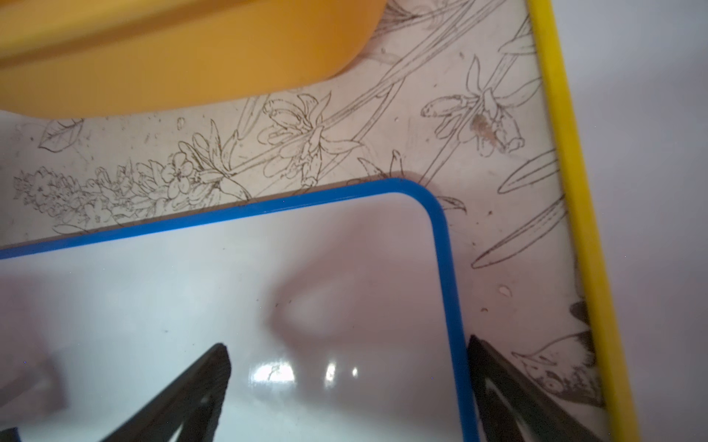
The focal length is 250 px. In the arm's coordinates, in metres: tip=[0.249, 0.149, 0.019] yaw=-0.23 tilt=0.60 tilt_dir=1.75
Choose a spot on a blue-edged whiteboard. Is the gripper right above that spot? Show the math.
Blue-edged whiteboard: pixel (313, 280)
Going straight down, the gripper lands at: (357, 343)
Gap right in the image: about -0.021 m
Gap up in the image: about 0.025 m
Image right, in the arm's axes = (cos(yaw), sin(yaw)) = (cos(-0.23), sin(-0.23)) = (0.974, -0.228)
Image up, in the arm's axes = (-sin(yaw), cos(yaw)) = (0.228, 0.974)
Move = gap right * image right + gap up * image up = -0.021 * (0.974, -0.228) + 0.025 * (0.228, 0.974) = (-0.015, 0.029) m
Goal = tip + move = (0.249, 0.149) + (-0.015, 0.029) = (0.234, 0.178) m
Distance to move = sqrt((-0.015)^2 + 0.029^2) = 0.033 m
Lined up (within 0.02 m)? 0.033 >= 0.02, so no
